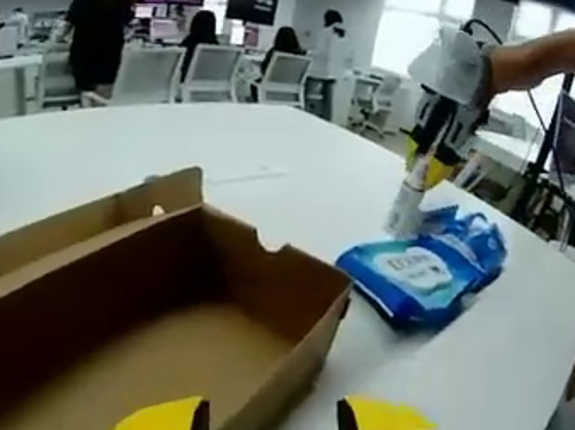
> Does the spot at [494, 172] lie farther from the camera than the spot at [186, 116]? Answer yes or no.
yes
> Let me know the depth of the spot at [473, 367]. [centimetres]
~30.7 cm
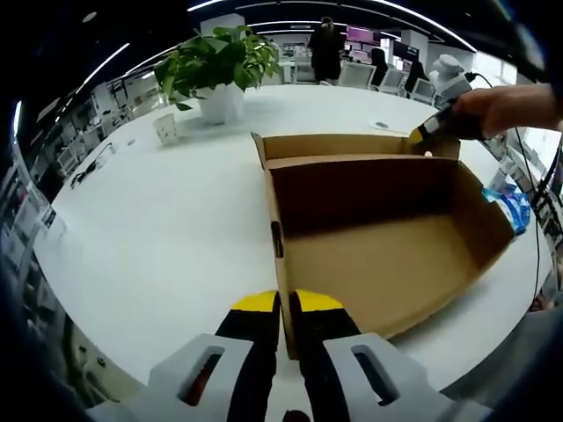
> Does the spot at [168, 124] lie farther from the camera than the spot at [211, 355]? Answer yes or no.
yes
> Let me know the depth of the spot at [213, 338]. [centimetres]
~5.8 cm
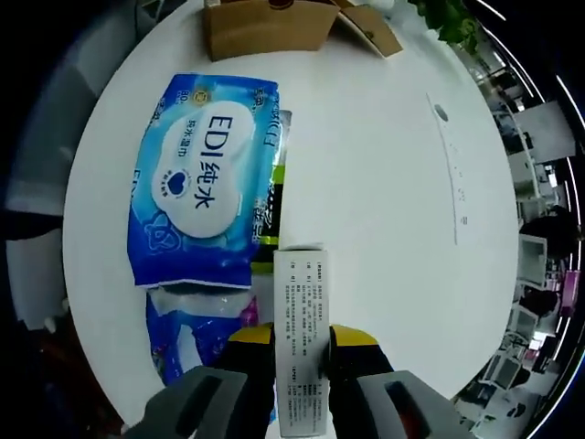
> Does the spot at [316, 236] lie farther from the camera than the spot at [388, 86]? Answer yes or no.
no
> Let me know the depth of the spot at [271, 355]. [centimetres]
~7.1 cm
